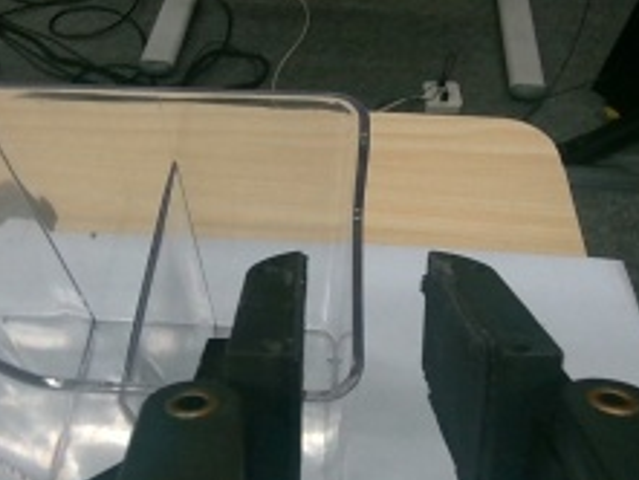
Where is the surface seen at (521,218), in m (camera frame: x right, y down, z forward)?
(0.089, -0.009, 0.279)

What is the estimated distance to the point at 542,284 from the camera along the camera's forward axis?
232 millimetres

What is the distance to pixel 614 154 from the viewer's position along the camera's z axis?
115.1cm

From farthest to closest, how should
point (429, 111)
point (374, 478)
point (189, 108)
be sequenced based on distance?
point (429, 111), point (374, 478), point (189, 108)

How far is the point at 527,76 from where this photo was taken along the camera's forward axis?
1.292 meters

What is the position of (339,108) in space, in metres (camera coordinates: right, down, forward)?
(0.004, -0.029, 0.138)

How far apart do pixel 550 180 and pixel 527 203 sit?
0.78 inches

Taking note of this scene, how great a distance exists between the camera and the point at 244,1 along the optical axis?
1.483 meters

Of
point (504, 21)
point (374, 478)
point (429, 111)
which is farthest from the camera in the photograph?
point (504, 21)

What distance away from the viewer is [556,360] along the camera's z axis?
0.241 feet

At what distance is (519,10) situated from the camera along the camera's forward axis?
1426mm

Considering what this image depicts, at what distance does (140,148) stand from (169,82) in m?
1.218

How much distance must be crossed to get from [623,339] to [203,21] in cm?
137.3

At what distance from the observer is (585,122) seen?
1261 millimetres

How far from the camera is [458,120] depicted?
0.318 m

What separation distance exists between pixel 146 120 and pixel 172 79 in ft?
4.030

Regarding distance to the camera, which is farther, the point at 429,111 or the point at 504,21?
the point at 504,21

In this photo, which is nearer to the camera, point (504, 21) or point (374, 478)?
point (374, 478)

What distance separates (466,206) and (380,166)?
0.147 feet

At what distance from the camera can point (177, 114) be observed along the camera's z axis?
0.469 feet

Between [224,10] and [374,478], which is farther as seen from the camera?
[224,10]

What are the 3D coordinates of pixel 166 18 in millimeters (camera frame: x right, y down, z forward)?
(-332, -478, 1375)
